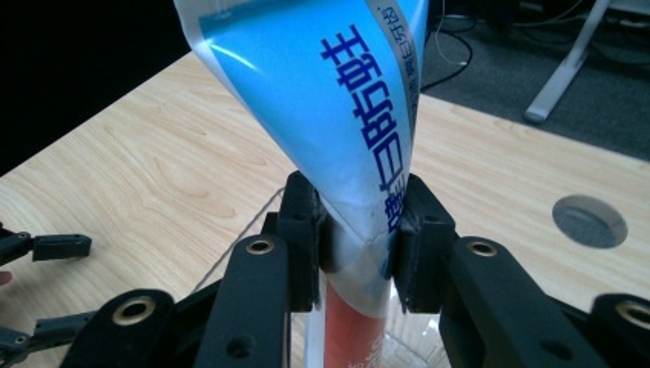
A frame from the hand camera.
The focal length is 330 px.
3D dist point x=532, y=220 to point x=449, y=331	10 in
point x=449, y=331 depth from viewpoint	3 in
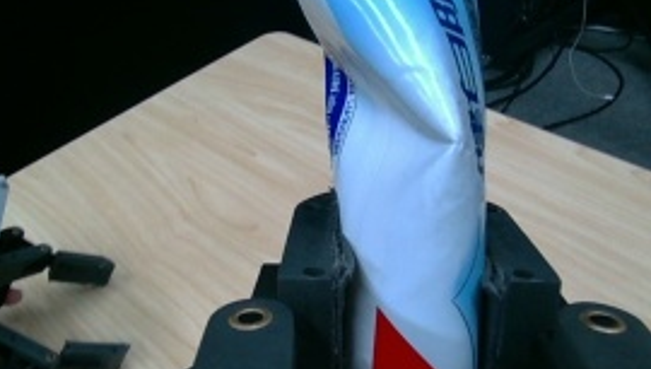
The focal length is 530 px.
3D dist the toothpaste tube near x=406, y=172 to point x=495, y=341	1 in
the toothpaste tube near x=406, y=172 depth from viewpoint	3 in
